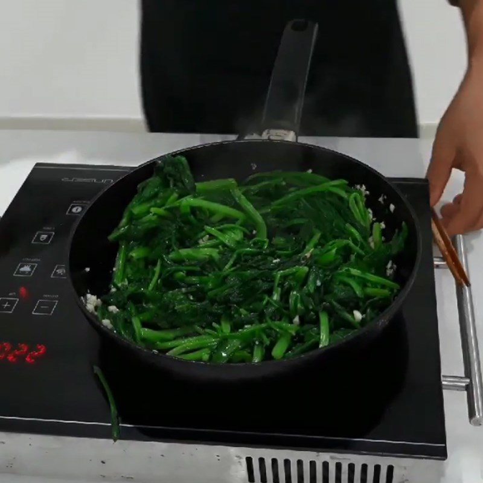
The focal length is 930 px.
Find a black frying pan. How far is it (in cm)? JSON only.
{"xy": [240, 168], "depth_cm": 78.5}
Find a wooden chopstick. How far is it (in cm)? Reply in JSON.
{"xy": [448, 250], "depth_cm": 73.6}
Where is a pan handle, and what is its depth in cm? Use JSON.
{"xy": [289, 81], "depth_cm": 82.4}
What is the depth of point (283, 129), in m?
0.799
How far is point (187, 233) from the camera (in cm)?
73.5
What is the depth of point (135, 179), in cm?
75.7
